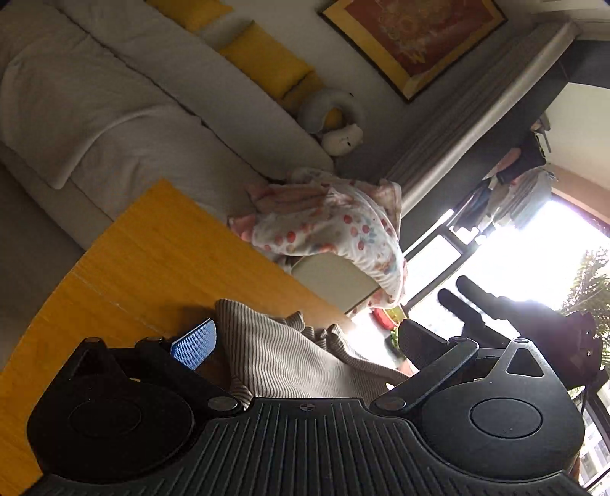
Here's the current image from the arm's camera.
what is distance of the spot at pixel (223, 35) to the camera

41.7 in.

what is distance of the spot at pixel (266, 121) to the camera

43.7 in.

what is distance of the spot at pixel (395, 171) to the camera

44.2 in.

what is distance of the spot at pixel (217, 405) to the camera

2.4 in.

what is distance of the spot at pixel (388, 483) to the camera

1.4 in.

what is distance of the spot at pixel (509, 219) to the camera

70.7 in.

